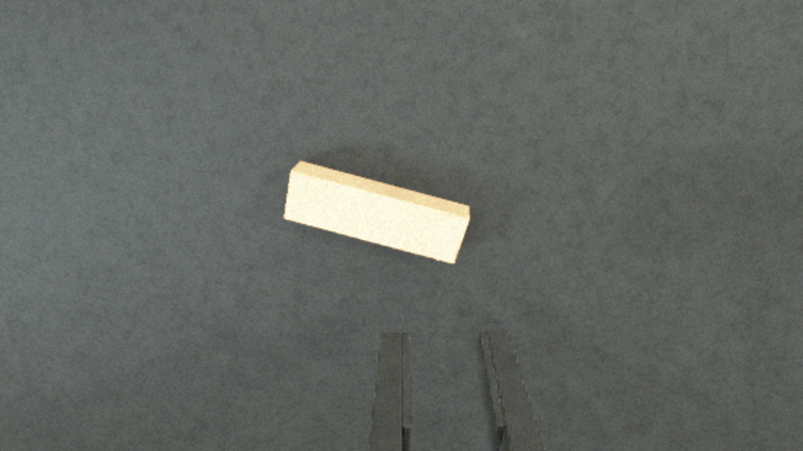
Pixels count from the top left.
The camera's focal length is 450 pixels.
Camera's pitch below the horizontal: 61°
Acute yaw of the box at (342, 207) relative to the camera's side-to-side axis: 13°
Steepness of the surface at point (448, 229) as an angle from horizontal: 0°
